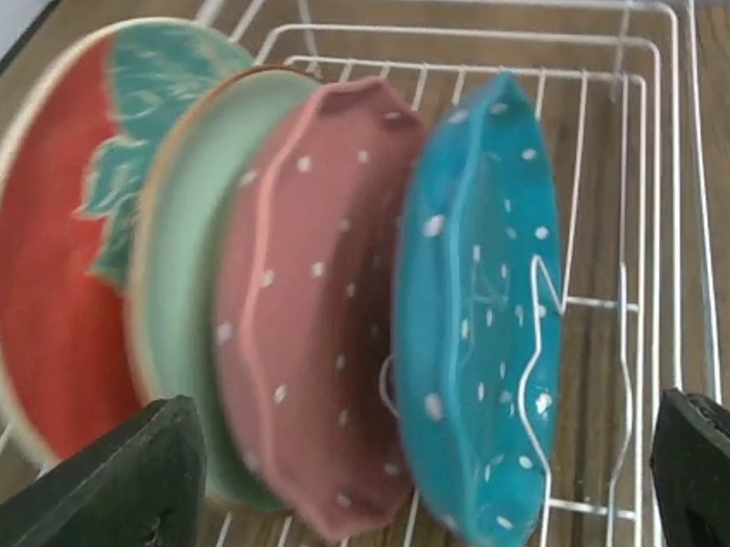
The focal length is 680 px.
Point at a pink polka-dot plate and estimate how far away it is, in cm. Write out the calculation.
Location: (311, 228)
Edges: (307, 522), (325, 86)
Apparent span = sqrt((325 - 307)**2 + (522 - 86)**2) = 436 px
Real span ~ 16.2 cm
Distance = focal length * real span / apparent span = 680 * 16.2 / 436 = 25.3 cm
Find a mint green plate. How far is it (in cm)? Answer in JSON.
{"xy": [220, 133], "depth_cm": 26.8}
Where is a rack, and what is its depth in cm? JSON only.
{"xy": [587, 21], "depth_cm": 57.3}
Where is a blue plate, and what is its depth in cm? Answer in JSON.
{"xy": [492, 478], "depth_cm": 30.3}
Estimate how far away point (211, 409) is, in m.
0.242
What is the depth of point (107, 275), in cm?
28.3
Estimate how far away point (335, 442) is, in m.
0.283
